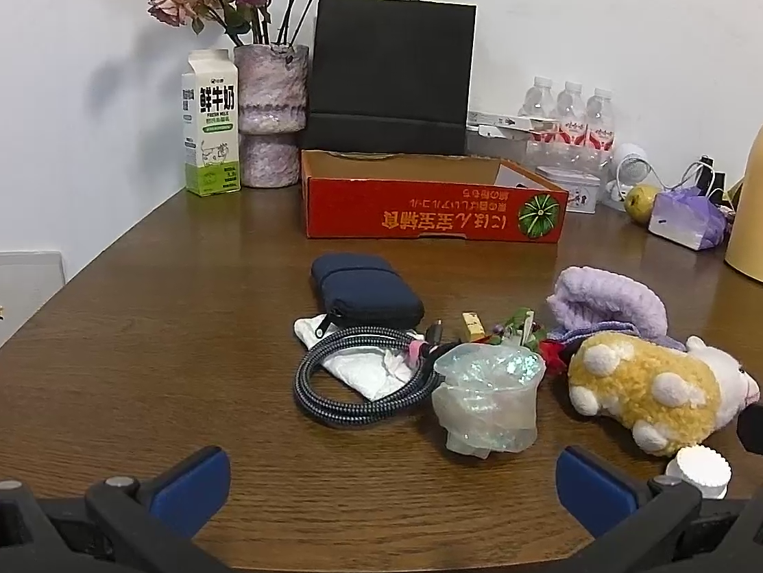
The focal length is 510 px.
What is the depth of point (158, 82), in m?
0.808
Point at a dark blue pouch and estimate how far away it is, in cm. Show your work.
Pixel: (360, 289)
Endpoints: (318, 293), (411, 289)
Size in the image = sqrt((411 - 318)^2 + (293 - 289)^2) = 93 px
Real size ≈ 7.1 cm
Depth = focal length * real size / size in the image = 510 * 7.1 / 93 = 38.9 cm
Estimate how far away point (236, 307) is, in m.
0.418
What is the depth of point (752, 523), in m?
0.068
